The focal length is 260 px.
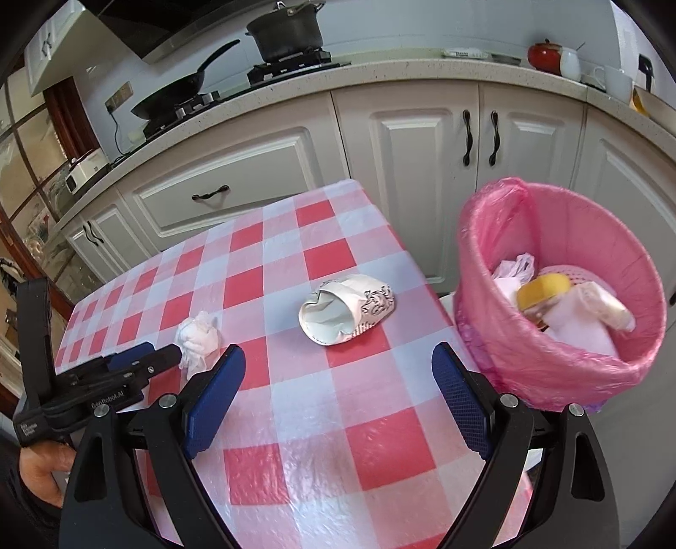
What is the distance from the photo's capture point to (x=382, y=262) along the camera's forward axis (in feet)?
0.97

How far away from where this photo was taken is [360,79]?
0.36 m

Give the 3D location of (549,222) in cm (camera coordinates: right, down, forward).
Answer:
(26.4, -7.1, 24.5)

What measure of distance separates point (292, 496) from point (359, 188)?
423mm

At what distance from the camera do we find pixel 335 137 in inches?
19.10

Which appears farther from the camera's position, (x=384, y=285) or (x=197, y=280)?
(x=197, y=280)

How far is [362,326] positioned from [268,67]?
72.0 cm

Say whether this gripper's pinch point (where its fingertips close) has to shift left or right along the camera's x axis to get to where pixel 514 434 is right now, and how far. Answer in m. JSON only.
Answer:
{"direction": "right", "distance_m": 0.049}

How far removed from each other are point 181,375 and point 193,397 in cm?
22.4

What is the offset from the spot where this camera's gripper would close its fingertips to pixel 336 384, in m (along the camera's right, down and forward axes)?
(-0.004, 0.053, 0.081)

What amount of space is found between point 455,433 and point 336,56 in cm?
111.2

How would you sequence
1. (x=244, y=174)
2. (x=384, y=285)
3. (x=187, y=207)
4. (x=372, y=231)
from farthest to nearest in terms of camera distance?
1. (x=187, y=207)
2. (x=244, y=174)
3. (x=372, y=231)
4. (x=384, y=285)

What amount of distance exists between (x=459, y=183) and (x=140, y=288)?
2.317 ft

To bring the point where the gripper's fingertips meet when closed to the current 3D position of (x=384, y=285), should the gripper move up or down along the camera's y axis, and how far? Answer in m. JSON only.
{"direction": "up", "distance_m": 0.031}

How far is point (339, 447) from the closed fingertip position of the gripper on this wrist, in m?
0.10

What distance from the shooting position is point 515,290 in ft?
0.80

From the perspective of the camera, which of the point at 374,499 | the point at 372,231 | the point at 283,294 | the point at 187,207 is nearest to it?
the point at 374,499

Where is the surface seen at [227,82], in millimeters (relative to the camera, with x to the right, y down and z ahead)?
(-484, -843, 801)

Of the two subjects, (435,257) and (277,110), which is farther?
(435,257)

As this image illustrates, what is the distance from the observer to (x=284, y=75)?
1.699ft

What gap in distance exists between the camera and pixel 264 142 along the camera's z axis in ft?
1.64

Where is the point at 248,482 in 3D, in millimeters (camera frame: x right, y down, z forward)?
(-77, 171, 159)

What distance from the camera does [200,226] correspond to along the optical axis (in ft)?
2.29

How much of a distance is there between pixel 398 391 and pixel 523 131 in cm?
58.0

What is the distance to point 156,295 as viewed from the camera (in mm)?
351

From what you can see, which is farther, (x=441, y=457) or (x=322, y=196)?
(x=322, y=196)

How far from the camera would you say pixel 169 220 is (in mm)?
686
